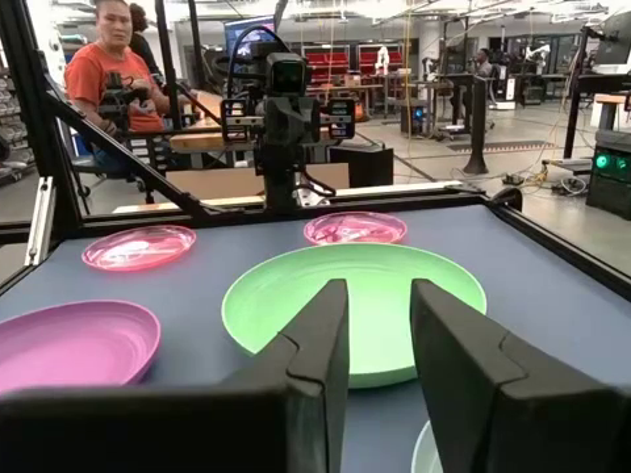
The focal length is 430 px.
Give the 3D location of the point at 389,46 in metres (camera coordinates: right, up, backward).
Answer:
(0.821, 2.088, -4.657)

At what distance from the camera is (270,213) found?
2.535 feet

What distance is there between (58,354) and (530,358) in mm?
452

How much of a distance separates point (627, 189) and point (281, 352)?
12.564ft

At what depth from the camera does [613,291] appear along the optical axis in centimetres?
46.4

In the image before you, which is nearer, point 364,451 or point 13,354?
point 364,451

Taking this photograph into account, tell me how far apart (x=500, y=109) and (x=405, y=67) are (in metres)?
1.43

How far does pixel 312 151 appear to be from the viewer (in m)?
0.78

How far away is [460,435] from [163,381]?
0.35m

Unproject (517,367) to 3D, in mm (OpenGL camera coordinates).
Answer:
(30, -19, -62)

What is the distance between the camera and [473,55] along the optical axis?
467.8 centimetres

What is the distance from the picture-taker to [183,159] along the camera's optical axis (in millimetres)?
2120

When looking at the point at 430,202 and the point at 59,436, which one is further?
the point at 430,202

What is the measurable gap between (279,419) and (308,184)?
78.4 centimetres

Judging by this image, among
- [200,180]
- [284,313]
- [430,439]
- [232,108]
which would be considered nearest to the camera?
[430,439]

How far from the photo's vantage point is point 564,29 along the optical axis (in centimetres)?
457.2

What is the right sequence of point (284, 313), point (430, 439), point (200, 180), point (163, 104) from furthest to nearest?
1. point (163, 104)
2. point (200, 180)
3. point (284, 313)
4. point (430, 439)

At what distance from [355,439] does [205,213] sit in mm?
547

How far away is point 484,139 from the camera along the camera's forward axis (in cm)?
431.0

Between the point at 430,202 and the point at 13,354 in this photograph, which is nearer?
the point at 13,354

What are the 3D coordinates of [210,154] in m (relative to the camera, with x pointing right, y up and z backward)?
(-0.497, 0.393, -2.076)

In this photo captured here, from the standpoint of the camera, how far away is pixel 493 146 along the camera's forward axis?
452.9 centimetres

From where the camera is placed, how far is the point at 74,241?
0.75 m
